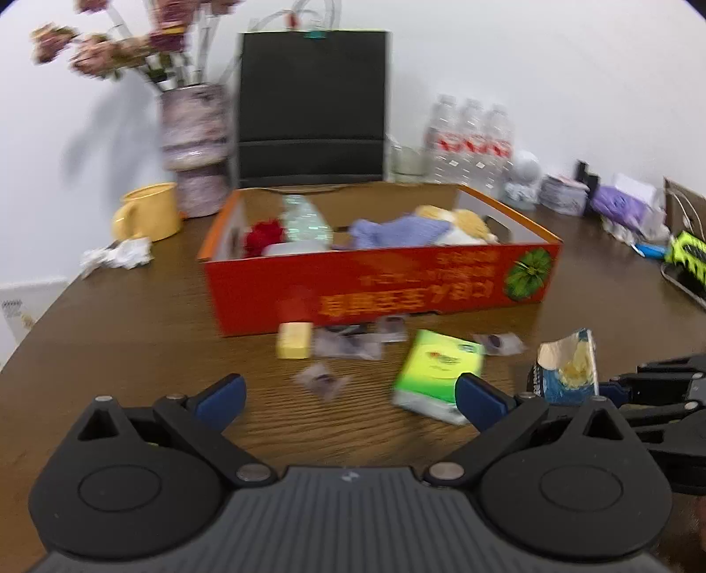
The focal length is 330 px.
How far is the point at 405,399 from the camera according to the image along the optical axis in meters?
0.20

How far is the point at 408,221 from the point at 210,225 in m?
0.34

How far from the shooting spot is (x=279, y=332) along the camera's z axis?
268mm

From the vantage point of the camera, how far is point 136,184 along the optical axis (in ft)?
1.93

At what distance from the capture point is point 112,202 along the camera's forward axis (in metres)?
0.59

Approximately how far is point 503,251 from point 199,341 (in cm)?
27.4

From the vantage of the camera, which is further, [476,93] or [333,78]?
[476,93]

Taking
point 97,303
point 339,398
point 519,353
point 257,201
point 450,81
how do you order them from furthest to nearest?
point 450,81
point 257,201
point 97,303
point 519,353
point 339,398

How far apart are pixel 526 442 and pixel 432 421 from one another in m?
0.13

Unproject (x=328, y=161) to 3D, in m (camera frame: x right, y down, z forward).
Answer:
(-0.038, -0.228, 0.527)

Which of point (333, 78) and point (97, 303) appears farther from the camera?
point (333, 78)

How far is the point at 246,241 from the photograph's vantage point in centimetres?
34.6

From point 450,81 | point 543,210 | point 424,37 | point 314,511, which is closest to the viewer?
point 314,511

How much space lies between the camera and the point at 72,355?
0.23 m

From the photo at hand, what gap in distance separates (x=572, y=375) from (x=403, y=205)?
356mm

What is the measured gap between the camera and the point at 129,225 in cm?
42.5

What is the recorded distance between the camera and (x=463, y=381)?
0.13 m

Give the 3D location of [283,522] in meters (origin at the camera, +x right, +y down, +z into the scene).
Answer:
(-0.011, 0.038, 0.045)

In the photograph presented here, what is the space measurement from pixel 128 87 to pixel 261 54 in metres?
0.34

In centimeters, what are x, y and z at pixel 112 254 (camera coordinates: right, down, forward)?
(-33.6, -5.7, 37.3)

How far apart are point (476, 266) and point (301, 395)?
0.18 metres

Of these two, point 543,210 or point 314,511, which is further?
point 543,210

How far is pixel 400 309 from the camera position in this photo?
28.0 cm
